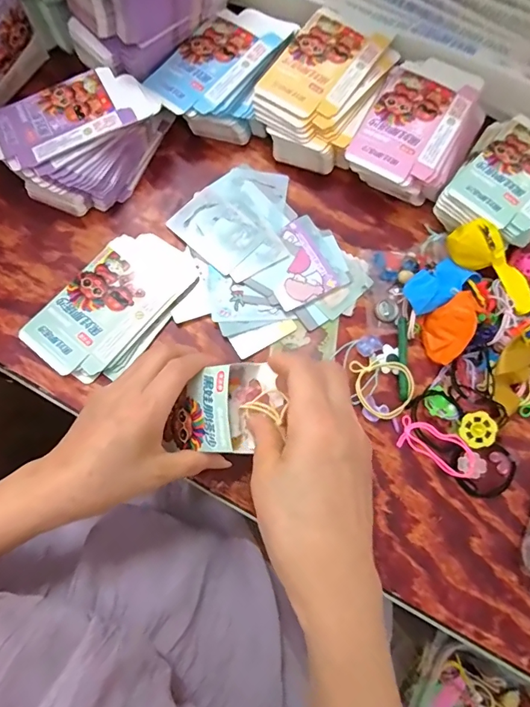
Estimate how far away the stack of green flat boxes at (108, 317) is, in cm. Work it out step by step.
Opposite edges: (48, 366), (169, 244)
True size ≈ 16.5 cm
Apparent size = √((169 − 48)² + (366 − 244)²) = 172 px
Focal length ≈ 430 px
Distance from the camera = focal length × true size ÷ apparent size = 430 × 16.5 ÷ 172 = 41.2 cm
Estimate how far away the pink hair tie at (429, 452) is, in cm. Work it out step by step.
Opposite edges: (402, 428), (479, 470)
True size ≈ 7.9 cm
Apparent size = √((479 − 402)² + (470 − 428)²) = 88 px
Distance from the camera = focal length × true size ÷ apparent size = 430 × 7.9 ÷ 88 = 38.6 cm
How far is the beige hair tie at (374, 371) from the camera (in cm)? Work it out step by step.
Opposite edges: (354, 388), (414, 388)
True size ≈ 5.6 cm
Apparent size = 414 − 354 = 60 px
Distance from the camera = focal length × true size ÷ apparent size = 430 × 5.6 ÷ 60 = 40.1 cm
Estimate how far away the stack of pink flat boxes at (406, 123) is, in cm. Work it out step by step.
Opposite edges: (453, 66), (382, 192)
True size ≈ 15.1 cm
Apparent size = √((453 − 382)² + (192 − 66)²) = 145 px
Distance from the camera = focal length × true size ÷ apparent size = 430 × 15.1 ÷ 145 = 44.8 cm
